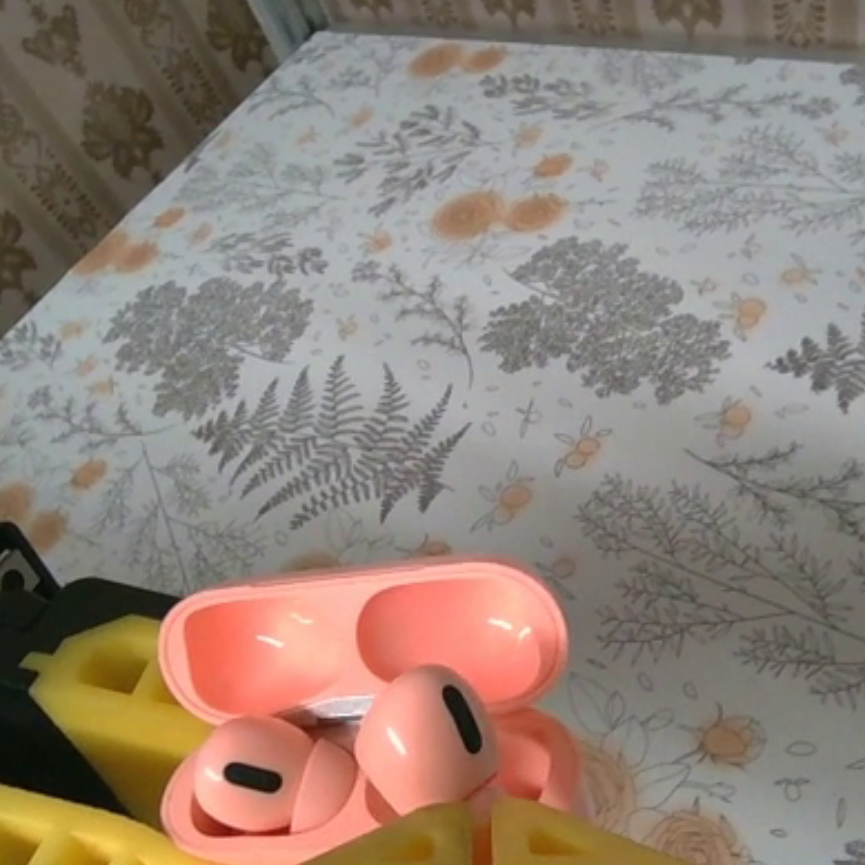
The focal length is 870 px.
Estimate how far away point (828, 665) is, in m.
0.28
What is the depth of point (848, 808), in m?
0.26
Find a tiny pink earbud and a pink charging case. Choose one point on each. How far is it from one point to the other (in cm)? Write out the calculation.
Tiny pink earbud: at (267, 779), depth ≈ 11.3 cm
Pink charging case: at (276, 645), depth ≈ 12.5 cm
Difference across the image ≈ 1.6 cm
Depth difference = 12.5 - 11.3 = 1.2 cm
Total distance = sqrt(difference across the image^2 + depth difference^2) = sqrt(1.6^2 + 1.2^2) = 2.0 cm
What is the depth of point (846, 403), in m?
0.34
